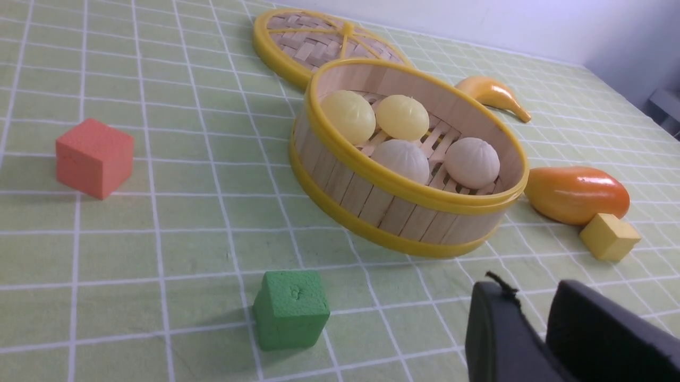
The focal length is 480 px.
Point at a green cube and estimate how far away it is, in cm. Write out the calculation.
Location: (291, 311)
Opposite edges: (287, 271), (294, 348)
Span in the image = √((294 − 287)² + (348 − 271)²) = 77 px
Actual span ≈ 4.6 cm
Depth = focal length × actual span ÷ span in the image = 480 × 4.6 ÷ 77 = 28.7 cm
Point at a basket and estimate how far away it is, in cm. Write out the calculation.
Location: (431, 220)
Opposite edges: (302, 109), (505, 210)
Span in the image = √((505 − 302)² + (210 − 109)²) = 227 px
Actual span ≈ 18.9 cm
Depth = focal length × actual span ÷ span in the image = 480 × 18.9 ÷ 227 = 40.0 cm
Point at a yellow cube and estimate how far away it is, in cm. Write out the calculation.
Location: (610, 236)
Opposite edges: (592, 253), (624, 221)
Span in the image = √((624 − 592)² + (253 − 221)²) = 45 px
Actual span ≈ 4.7 cm
Depth = focal length × actual span ÷ span in the image = 480 × 4.7 ÷ 45 = 50.1 cm
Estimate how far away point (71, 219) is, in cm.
30.8
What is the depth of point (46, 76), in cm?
40.5
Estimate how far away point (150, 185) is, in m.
0.353
